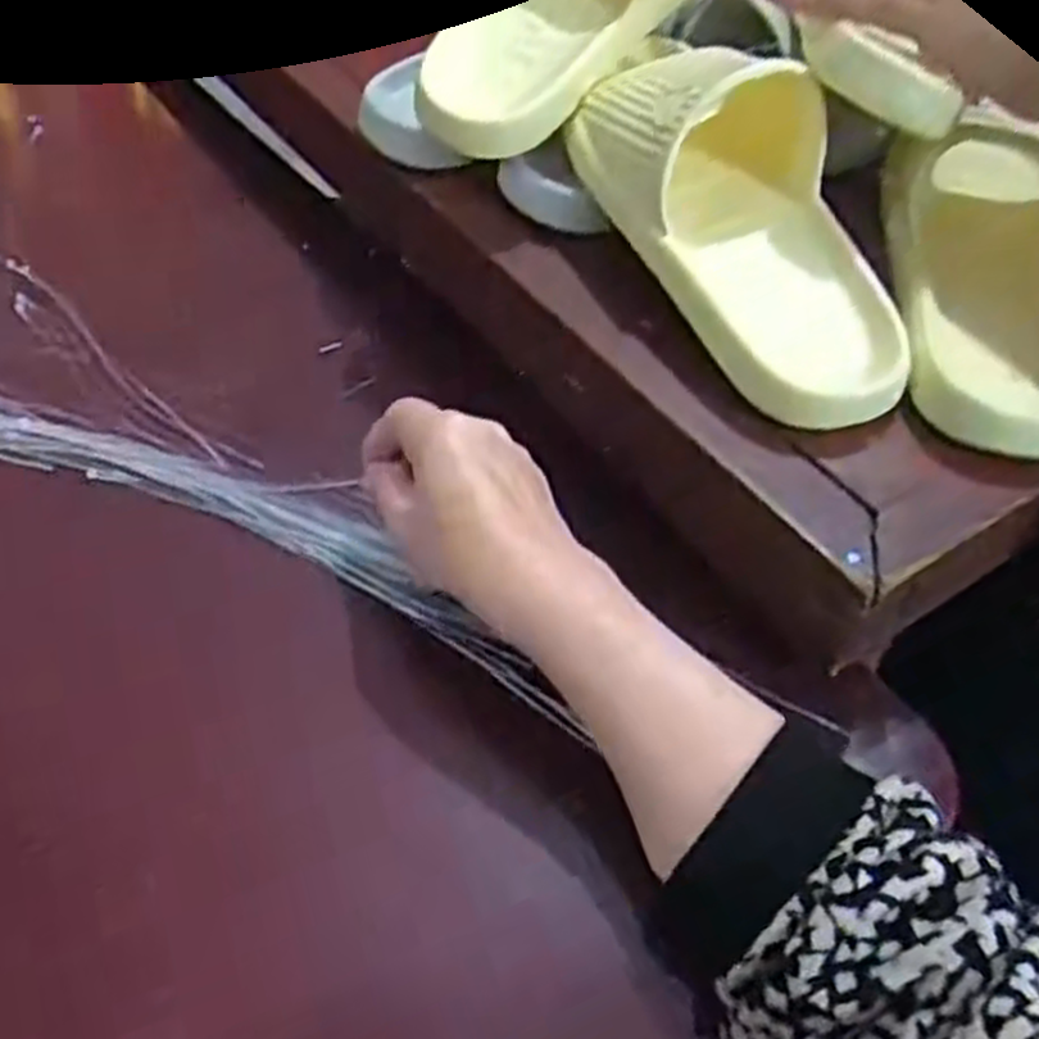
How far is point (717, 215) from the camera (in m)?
0.446
